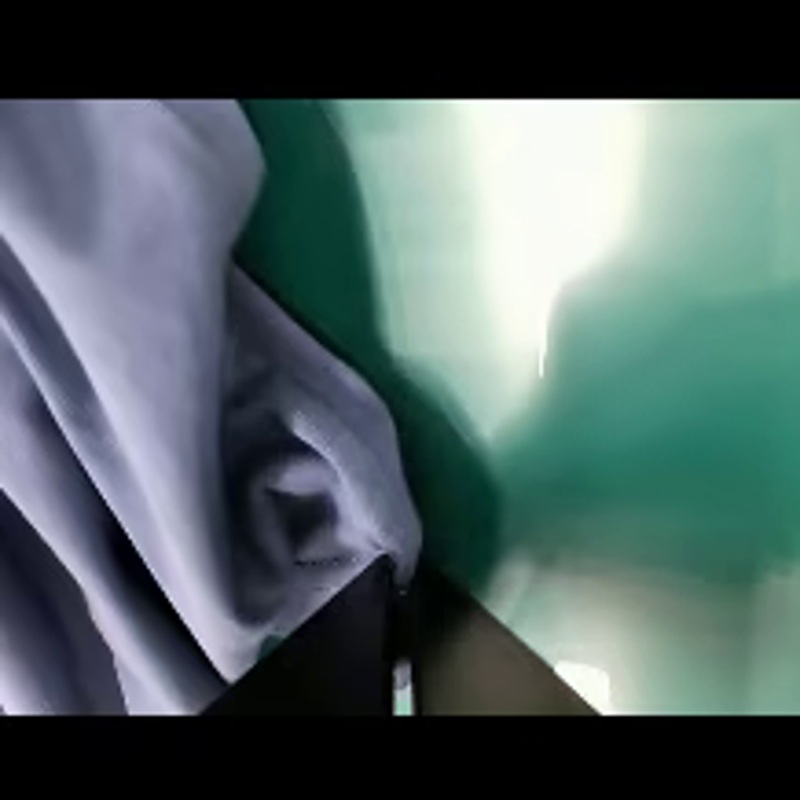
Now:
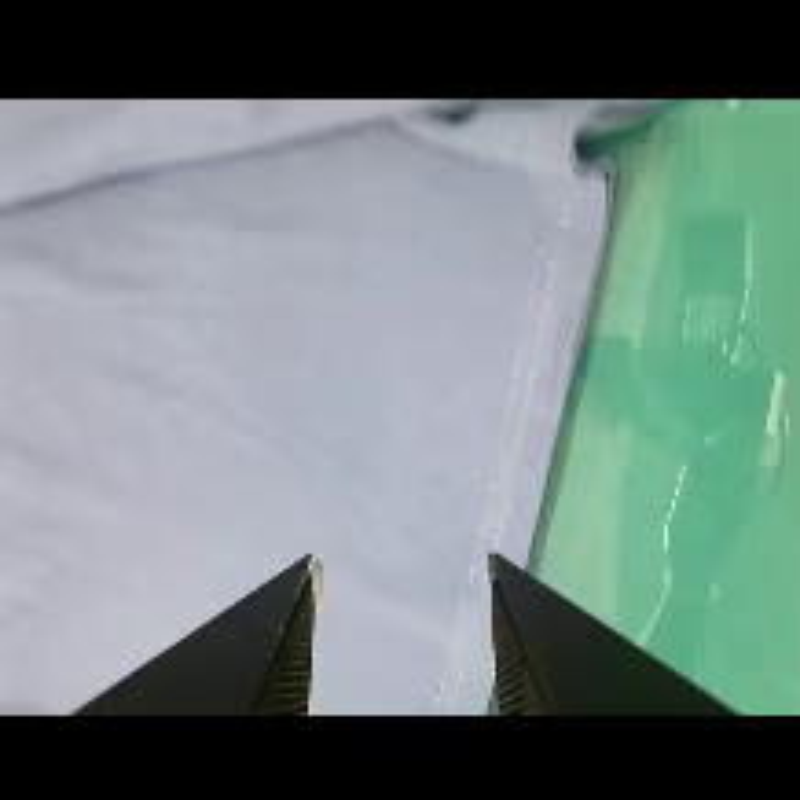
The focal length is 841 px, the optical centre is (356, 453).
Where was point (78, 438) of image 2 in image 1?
out of view
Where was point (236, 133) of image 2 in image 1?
out of view
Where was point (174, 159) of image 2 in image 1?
out of view
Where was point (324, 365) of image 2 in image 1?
out of view
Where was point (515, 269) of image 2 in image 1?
out of view
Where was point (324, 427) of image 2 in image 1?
out of view
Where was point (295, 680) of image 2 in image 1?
on the gripper
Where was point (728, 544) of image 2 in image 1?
out of view
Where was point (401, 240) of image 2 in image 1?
out of view
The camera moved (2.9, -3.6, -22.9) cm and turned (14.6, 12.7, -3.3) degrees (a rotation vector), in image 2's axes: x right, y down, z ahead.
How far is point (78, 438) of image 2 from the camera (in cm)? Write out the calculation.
Match in image 1: out of view, so can't triangulate
Depth: about 38.8 cm
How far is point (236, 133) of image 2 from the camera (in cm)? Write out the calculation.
Match in image 1: out of view, so can't triangulate
Depth: about 33.1 cm
